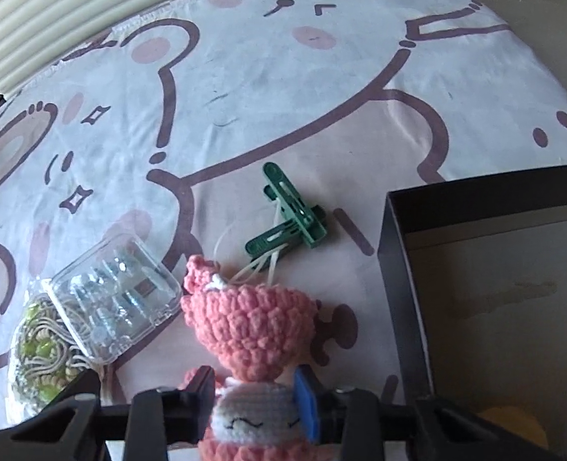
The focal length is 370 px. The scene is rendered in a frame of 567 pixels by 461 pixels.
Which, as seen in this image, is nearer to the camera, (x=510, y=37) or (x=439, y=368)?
(x=439, y=368)

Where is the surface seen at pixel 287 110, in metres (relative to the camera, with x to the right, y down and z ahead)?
(0.004, -0.090, 0.270)

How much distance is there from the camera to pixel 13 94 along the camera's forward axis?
370 mm

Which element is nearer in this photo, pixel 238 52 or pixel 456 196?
pixel 456 196

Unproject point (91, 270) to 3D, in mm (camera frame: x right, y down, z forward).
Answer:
(-127, 24, 224)

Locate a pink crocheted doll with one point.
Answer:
(254, 331)

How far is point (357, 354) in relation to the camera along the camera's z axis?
18.3 centimetres

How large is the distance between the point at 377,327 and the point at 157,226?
15.2cm

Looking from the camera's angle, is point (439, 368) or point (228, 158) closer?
point (439, 368)

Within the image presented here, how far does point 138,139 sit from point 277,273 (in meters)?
0.162

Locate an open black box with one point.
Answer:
[403,256]

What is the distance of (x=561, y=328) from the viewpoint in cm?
15.5

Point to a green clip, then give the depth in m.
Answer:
[291, 222], 0.212 m

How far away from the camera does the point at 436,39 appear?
27.4cm

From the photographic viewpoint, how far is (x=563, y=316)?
6.20 inches

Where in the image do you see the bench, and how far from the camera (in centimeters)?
(299, 87), 28.1 centimeters

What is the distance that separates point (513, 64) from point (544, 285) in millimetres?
186

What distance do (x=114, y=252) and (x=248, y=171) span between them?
104 millimetres

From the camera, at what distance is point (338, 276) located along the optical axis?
0.674ft

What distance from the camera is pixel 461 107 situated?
0.783ft

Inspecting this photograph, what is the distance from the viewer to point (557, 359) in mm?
149
